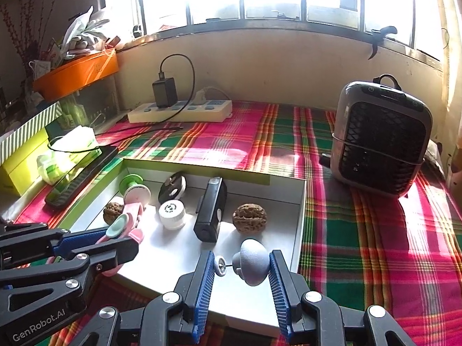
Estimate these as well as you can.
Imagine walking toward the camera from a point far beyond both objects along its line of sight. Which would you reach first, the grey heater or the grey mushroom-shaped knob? the grey heater
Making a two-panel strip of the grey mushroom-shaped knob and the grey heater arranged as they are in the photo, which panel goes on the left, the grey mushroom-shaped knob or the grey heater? the grey mushroom-shaped knob
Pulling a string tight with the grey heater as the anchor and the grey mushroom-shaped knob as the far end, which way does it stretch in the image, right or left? left
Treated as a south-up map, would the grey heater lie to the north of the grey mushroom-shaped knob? no
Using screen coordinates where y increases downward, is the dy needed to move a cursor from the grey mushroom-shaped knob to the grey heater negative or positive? negative
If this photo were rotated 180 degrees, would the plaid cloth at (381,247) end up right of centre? no
